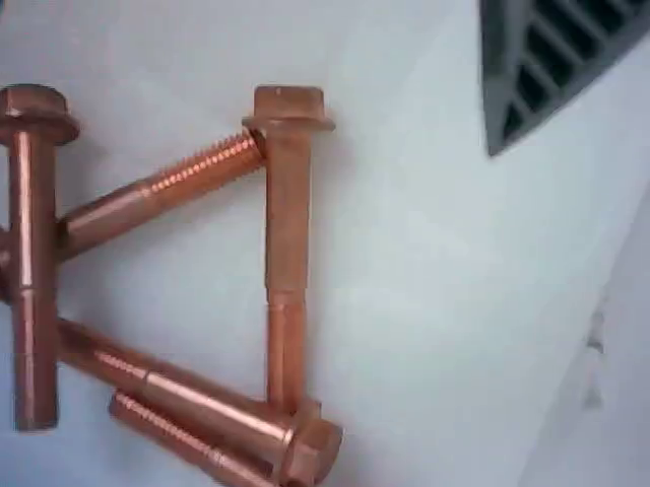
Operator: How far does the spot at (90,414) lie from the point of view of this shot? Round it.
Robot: The spot at (90,414) sits 20 centimeters from the camera.
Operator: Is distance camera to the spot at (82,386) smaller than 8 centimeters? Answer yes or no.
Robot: No
